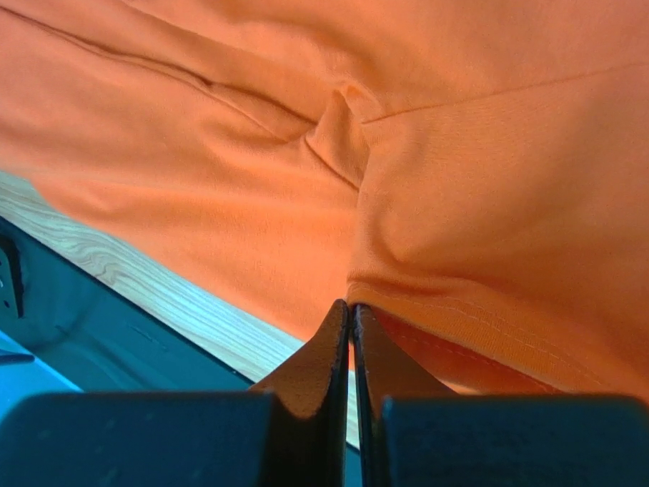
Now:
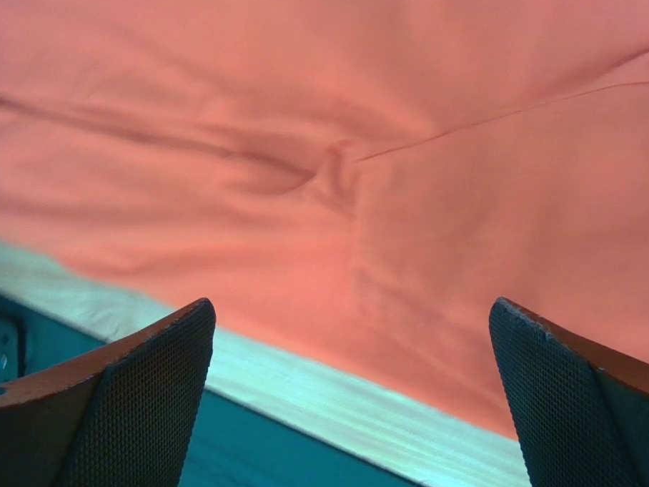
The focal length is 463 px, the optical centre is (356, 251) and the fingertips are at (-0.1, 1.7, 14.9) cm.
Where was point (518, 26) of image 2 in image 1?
out of view
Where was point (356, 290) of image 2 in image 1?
[357, 279]
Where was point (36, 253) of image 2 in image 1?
[15, 177]
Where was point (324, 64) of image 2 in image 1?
out of view
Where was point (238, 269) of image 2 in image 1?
[223, 230]
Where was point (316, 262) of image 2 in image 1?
[311, 238]
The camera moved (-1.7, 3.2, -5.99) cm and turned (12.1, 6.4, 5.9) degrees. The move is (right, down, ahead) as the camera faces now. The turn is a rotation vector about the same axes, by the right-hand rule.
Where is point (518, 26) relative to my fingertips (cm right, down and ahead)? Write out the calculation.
Same point in image 1: out of view, so can't triangulate
Estimated depth: about 19.0 cm
Right of the camera = (x - centre x) * depth / focal length = (518 - 356) * 19.0 / 463 = 6.6 cm
Down from the camera = (y - centre y) * depth / focal length = (26 - 251) * 19.0 / 463 = -9.2 cm
Offset = (right, down, depth) - fingertips = (6.6, -9.2, 19.0) - (-0.1, 1.7, 14.9) = (6.7, -10.9, 4.1) cm
Between the fingers? no
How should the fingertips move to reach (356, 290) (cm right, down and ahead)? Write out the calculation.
Same point in image 1: (357, 279)
Lens distortion: small
With the camera's turn undone = (357, 279) rotated by (-12.1, -6.4, -5.9) degrees = (312, 383)
Disparity in y = 383 - 290 = 93 px
Pixels from centre = 383 - 251 = 132 px
Depth = (focal length * move down - pixels from centre * move ahead) / disparity = (463 * 3.2 - 132 * (-5.99)) / 93 = (1481.6 - (-790.68)) / 93 = 2272.28 / 93 = 24.4 cm
Right of the camera = (x - centre x) * depth / focal length = (356 - 356) * 24.4 / 463 = 0.0 cm
Down from the camera = (y - centre y) * depth / focal length = (290 - 251) * 24.4 / 463 = 2.1 cm
Offset = (right, down, depth) - fingertips = (0.0, 2.1, 24.4) - (-0.1, 1.7, 14.9) = (0.1, 0.4, 9.5) cm
Between the fingers? no
